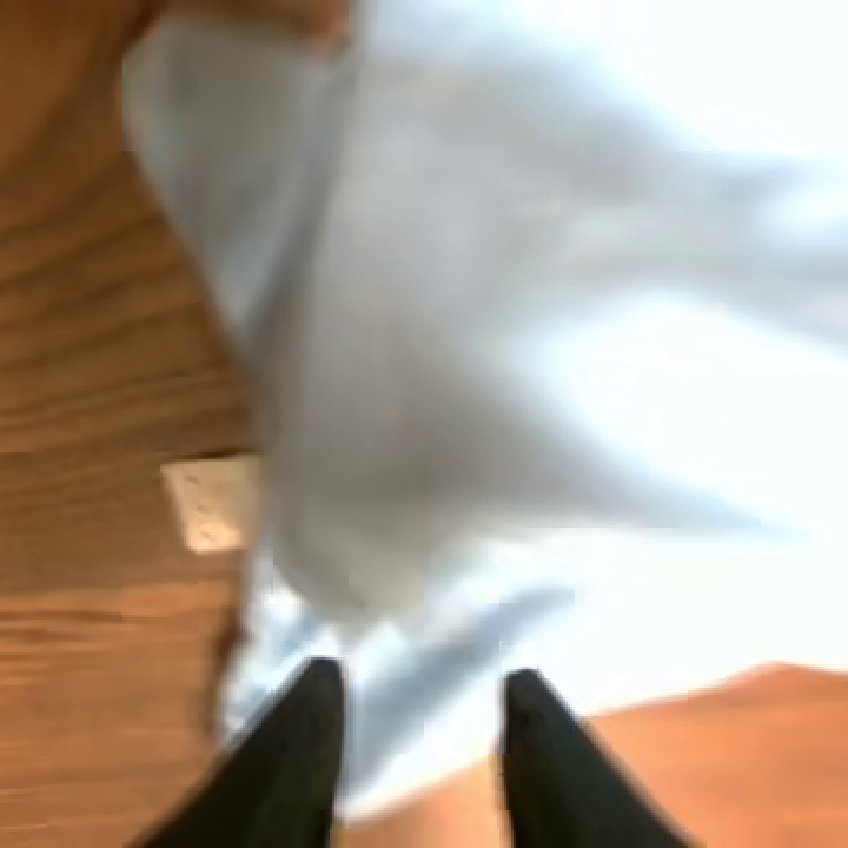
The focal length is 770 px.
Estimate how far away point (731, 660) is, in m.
0.226
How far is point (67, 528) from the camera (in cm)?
17.9
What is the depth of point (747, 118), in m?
0.141
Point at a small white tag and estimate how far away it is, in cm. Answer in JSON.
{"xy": [208, 502], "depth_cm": 17.8}
